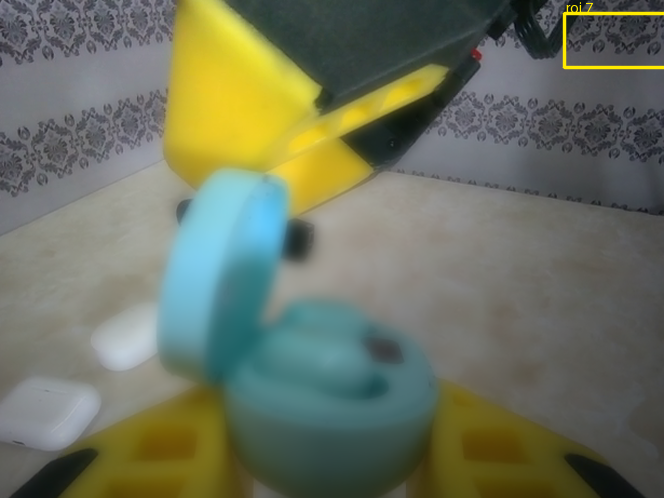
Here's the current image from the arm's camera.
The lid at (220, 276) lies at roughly 62 mm from the camera.
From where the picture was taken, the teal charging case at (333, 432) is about 60 mm away.
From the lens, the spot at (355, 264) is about 429 mm away.
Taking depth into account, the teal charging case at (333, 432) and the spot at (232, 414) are 18 mm apart.
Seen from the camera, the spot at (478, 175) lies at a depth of 679 mm.
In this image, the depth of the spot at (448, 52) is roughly 82 mm.
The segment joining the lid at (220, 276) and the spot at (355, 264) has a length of 369 mm.
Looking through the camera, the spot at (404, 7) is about 77 mm away.
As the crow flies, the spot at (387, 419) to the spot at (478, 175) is 671 mm.
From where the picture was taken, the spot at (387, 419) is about 63 mm away.
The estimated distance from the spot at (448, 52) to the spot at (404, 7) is 12 mm.
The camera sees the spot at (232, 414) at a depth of 69 mm.
